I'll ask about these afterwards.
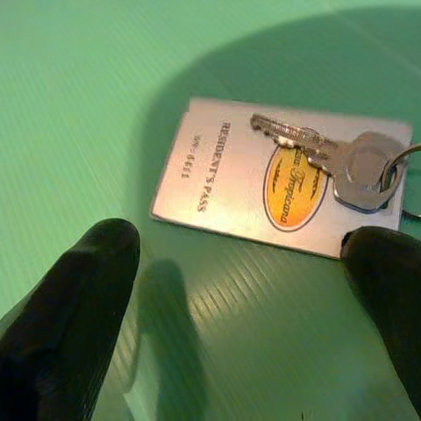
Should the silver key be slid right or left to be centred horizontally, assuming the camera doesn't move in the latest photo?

left

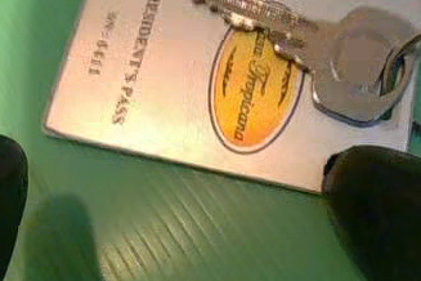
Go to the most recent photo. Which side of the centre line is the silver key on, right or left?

right

